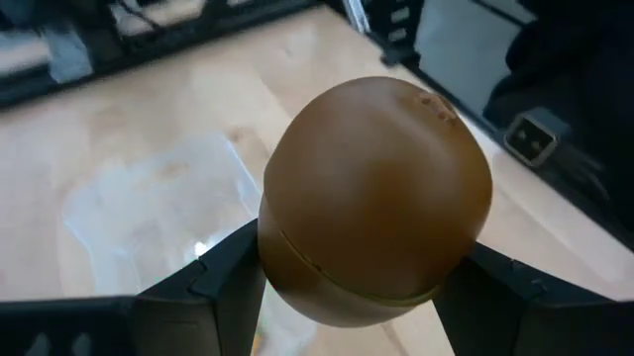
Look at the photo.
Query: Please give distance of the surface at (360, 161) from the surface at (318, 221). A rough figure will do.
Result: approx 16 mm
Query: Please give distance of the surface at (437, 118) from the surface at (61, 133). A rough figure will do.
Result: approx 501 mm
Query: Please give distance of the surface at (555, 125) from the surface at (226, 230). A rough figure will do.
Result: approx 346 mm
